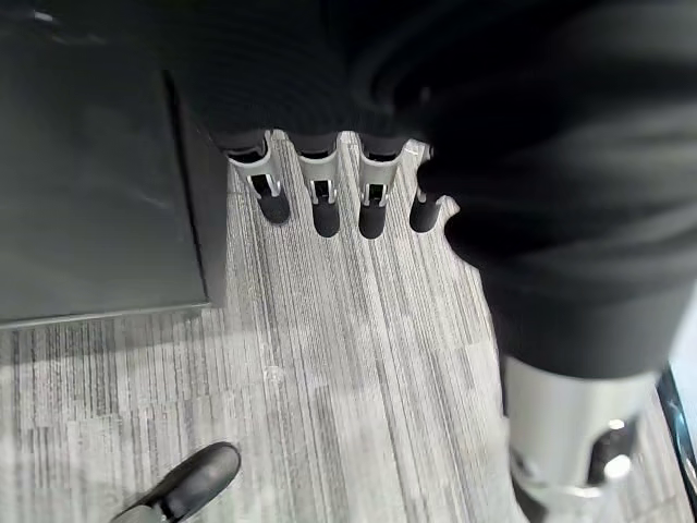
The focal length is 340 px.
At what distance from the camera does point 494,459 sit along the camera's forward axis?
2.276 feet

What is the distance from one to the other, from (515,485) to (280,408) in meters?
0.517

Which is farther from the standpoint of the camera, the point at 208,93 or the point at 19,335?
the point at 19,335

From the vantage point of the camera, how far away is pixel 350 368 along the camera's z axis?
2.082ft

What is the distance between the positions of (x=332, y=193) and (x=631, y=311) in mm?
118

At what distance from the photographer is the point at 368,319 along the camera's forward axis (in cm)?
67.7

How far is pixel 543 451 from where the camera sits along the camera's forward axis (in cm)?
9.1

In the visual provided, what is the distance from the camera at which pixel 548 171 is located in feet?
0.183

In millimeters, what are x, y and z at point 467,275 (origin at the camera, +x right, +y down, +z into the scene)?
(266, -16, 807)

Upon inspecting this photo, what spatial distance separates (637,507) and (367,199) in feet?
3.554

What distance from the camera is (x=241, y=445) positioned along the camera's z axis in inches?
21.10

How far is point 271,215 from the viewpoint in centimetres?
14.8

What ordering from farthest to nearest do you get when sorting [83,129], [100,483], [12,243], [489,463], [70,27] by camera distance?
[489,463] → [100,483] → [12,243] → [83,129] → [70,27]

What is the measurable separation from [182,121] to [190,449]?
1.719 feet

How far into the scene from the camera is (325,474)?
57.1 cm

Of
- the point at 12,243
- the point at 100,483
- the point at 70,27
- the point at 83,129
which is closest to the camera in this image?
the point at 70,27

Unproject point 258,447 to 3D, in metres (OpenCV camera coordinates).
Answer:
(-0.156, 0.264, 0.544)

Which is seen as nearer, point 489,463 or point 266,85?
point 266,85

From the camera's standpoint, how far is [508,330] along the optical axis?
79mm

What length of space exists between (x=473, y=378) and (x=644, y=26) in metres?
0.759

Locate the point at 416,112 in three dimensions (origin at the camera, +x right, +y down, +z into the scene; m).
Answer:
(0.011, -0.032, 0.064)

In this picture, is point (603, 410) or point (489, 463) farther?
point (489, 463)

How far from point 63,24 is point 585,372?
12.1 cm
